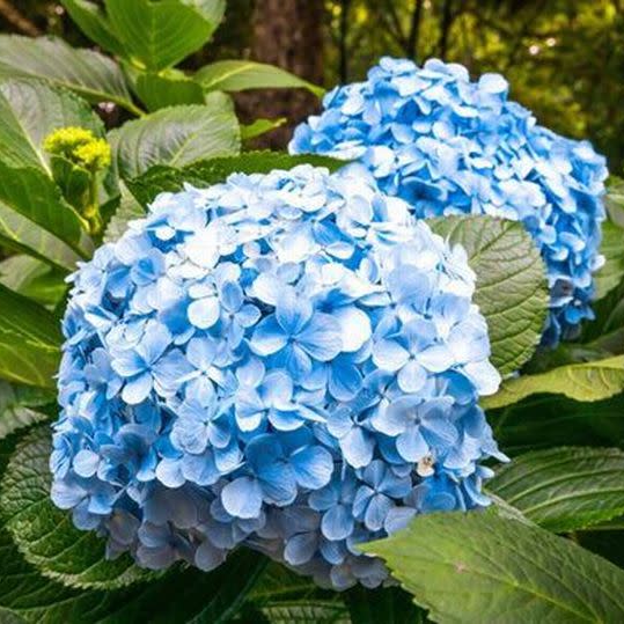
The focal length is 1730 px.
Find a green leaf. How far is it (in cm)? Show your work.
Position in the image: (220, 170)
Edge pixels: (127, 186), (345, 161)
Apparent size = √((345 − 127)² + (186 − 161)²) = 219 px
Physical size ≈ 10.2 cm
Distance = focal length × physical size / apparent size = 1730 × 10.2 / 219 = 80.6 cm
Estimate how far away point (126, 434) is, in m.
0.659
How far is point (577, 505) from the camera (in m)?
0.721
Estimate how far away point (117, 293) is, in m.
0.692
